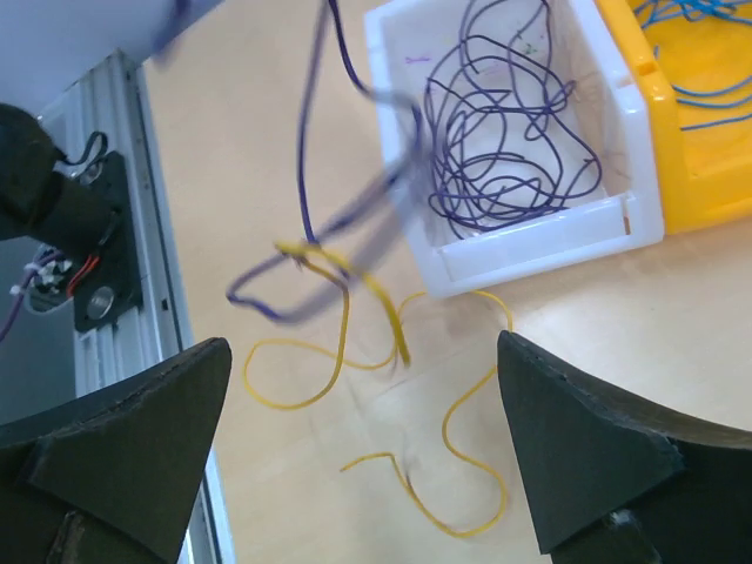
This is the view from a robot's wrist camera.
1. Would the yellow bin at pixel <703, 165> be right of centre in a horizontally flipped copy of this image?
No.
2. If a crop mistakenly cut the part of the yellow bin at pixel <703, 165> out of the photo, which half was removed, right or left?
Right.
